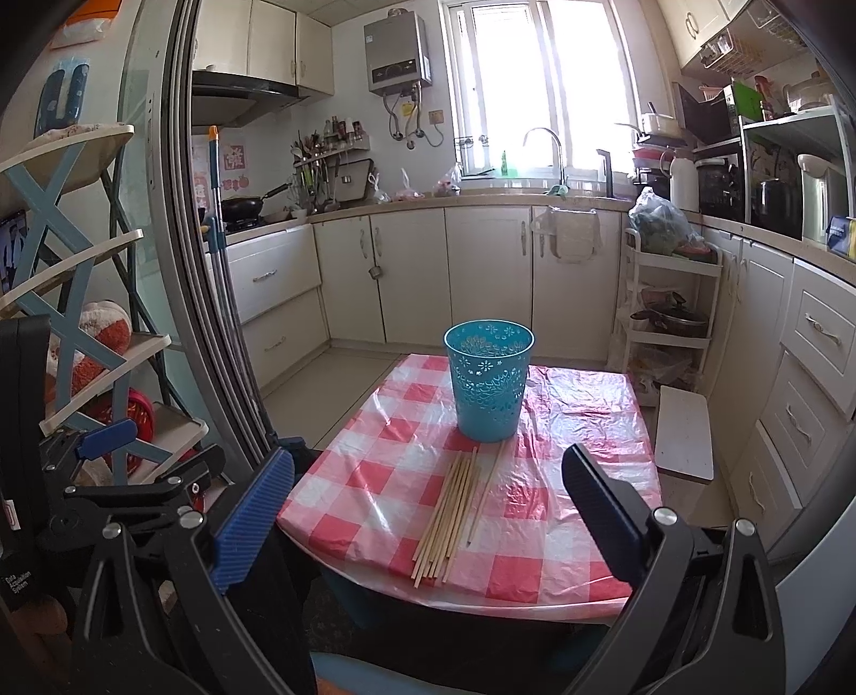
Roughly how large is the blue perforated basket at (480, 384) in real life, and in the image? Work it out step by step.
True size ~ 19.2 cm
Edge pixels: (486, 320), (505, 438)
Size in pixels = sqrt((505 - 486)**2 + (438 - 320)**2) = 120 px
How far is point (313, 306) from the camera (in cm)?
167.4
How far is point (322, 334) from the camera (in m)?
1.787
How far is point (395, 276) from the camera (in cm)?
152.8
